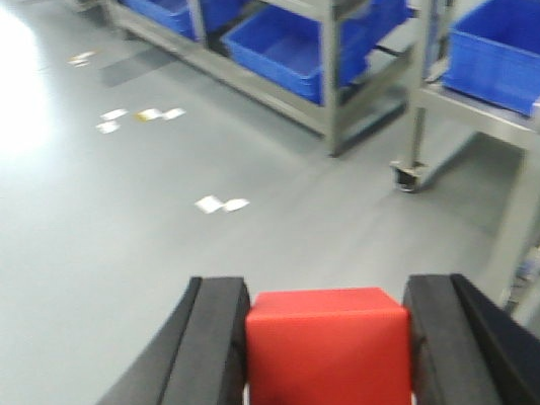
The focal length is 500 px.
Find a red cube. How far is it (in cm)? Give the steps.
Position in the image: (329, 349)
Endpoints: (248, 366), (408, 359)
Size in pixels = √((408 - 248)² + (366 - 359)²) = 160 px
Real size ≈ 3.3 cm
Depth = focal length · real size / size in pixels = 500 · 3.3 / 160 = 10.3 cm
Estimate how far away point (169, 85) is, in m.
2.04
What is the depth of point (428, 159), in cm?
171.8
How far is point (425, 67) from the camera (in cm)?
130.2
